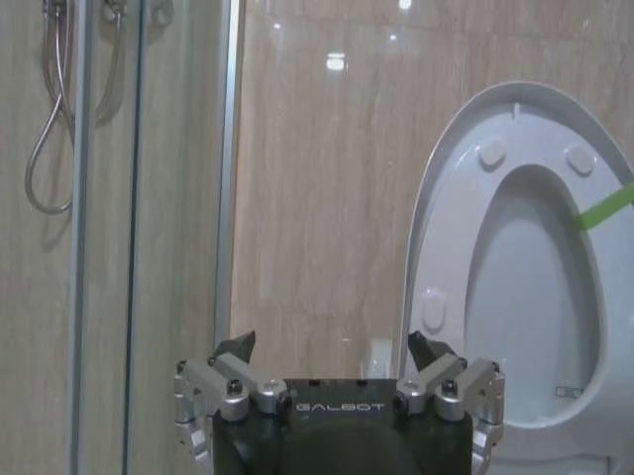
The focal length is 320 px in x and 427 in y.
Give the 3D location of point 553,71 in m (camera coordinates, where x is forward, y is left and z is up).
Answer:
(0.827, -0.616, 0.329)

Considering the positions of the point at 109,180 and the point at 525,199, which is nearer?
the point at 525,199

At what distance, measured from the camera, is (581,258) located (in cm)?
54.6

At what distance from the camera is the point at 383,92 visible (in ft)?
2.789

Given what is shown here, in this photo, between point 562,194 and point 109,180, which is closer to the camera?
point 562,194

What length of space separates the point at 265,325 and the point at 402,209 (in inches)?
17.20

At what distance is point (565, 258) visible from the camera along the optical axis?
0.555 m

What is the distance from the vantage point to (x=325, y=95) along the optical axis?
86.0cm

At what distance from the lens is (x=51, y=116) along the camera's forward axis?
0.855 meters

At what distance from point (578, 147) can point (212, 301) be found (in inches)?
32.20

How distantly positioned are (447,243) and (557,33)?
64.8 centimetres

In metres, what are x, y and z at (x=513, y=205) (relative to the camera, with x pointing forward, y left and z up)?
(0.583, -0.360, 0.047)

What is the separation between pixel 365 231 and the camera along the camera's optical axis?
858 millimetres

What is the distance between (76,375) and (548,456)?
72.2cm

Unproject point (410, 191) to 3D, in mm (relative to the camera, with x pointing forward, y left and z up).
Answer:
(847, -245, 96)

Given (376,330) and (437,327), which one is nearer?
(437,327)

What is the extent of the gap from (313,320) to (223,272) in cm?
25.8

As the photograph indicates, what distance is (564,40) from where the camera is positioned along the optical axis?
82.4cm

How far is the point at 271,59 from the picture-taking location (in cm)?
86.9

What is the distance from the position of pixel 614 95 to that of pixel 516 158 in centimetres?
52.0

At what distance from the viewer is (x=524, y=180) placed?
56.7 cm
